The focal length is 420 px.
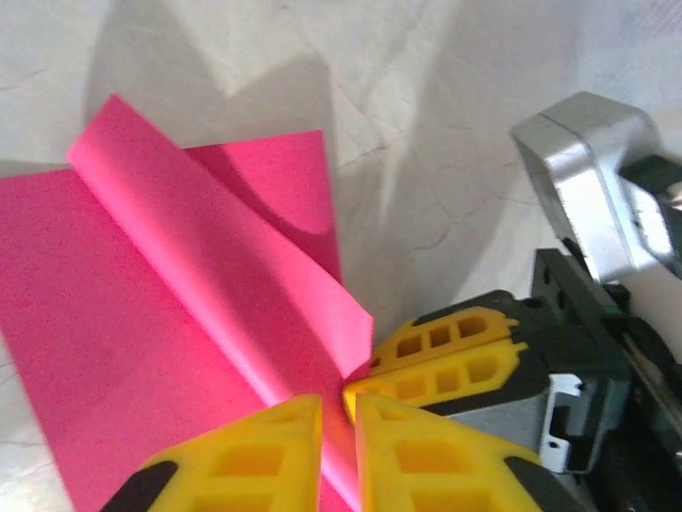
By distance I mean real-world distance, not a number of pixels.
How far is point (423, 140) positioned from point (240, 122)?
84 millimetres

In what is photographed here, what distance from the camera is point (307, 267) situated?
131mm

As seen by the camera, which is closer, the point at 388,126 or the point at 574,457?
the point at 574,457

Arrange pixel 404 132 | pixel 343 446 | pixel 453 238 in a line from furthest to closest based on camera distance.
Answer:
pixel 453 238, pixel 404 132, pixel 343 446

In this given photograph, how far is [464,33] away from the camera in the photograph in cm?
18.6

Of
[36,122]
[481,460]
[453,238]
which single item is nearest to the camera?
[481,460]

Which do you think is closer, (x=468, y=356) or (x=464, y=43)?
(x=468, y=356)

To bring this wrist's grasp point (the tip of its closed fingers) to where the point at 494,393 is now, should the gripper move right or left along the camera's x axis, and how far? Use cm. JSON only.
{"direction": "right", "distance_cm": 4.5}

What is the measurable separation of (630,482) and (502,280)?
12.9cm

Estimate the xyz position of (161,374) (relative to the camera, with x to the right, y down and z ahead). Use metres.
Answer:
(-0.047, 0.032, 0.113)

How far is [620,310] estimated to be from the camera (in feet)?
0.446

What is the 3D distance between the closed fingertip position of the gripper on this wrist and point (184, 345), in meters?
0.050

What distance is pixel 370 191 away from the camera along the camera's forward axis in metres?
0.157

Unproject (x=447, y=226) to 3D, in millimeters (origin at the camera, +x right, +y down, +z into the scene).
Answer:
(51, -14, 191)

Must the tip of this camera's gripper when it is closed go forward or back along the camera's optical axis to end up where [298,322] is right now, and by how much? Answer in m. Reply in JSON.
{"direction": "forward", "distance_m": 0.040}

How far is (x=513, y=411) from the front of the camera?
0.115 meters

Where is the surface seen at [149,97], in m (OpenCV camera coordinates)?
(-0.047, -0.040, 0.105)

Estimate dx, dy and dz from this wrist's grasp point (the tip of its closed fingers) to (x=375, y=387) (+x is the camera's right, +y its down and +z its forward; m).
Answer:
(0.013, 0.009, 0.050)

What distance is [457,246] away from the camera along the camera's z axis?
198 mm

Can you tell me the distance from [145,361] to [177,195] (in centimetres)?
4.5

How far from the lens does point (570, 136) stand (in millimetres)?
99

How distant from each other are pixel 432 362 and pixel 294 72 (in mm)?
104

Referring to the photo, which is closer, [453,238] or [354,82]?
[354,82]

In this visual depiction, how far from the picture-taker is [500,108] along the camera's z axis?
0.210 m

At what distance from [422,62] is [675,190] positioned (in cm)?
11.2

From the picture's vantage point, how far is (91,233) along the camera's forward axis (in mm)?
99
